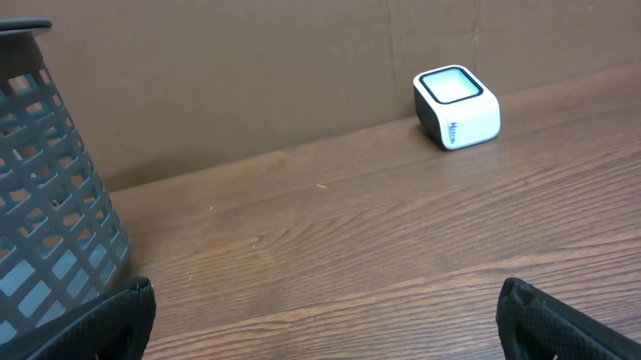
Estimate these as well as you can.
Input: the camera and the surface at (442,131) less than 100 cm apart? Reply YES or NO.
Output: YES
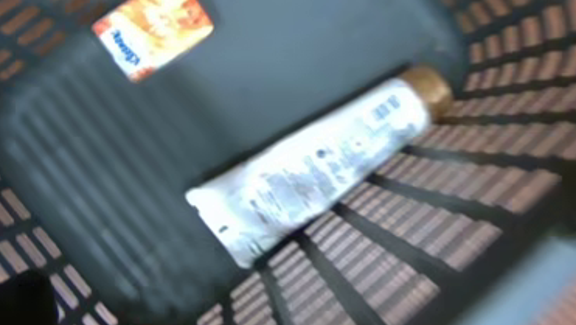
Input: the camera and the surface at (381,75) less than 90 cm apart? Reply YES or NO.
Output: YES
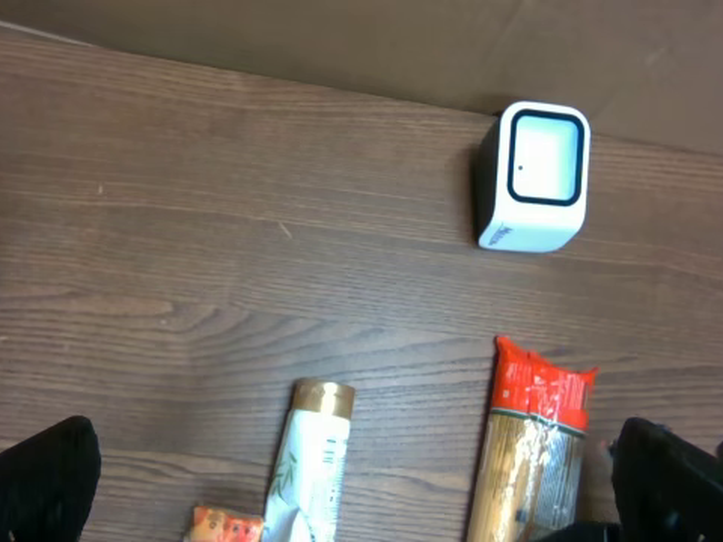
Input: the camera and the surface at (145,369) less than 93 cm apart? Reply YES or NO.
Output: YES
